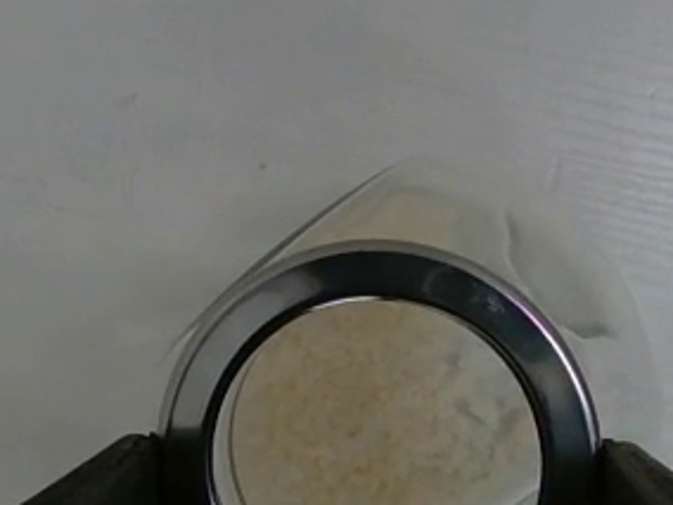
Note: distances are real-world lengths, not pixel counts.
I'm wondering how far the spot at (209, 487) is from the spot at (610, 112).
14.8 centimeters

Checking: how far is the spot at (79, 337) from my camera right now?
25.6 centimeters

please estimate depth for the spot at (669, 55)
23.2 centimeters

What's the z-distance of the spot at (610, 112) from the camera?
23.4 centimeters

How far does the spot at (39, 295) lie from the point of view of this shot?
25.8 centimeters

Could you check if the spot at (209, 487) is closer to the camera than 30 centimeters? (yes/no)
yes

